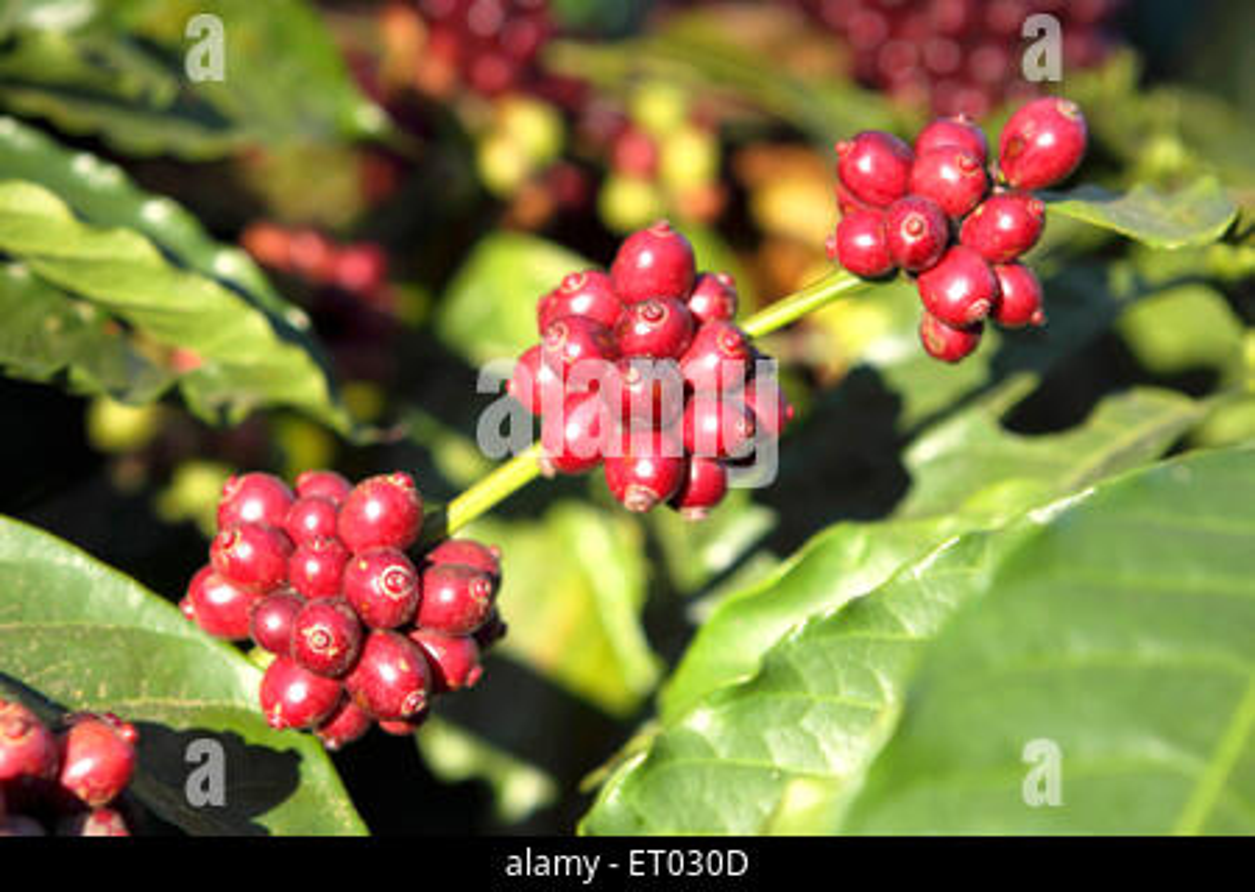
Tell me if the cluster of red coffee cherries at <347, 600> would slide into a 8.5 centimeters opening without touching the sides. Yes.
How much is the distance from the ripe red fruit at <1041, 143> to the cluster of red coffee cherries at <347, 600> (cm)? Roughly 12 centimeters.
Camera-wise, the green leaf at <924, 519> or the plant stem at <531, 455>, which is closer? The plant stem.
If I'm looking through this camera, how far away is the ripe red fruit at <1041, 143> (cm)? Roughly 30 centimeters.
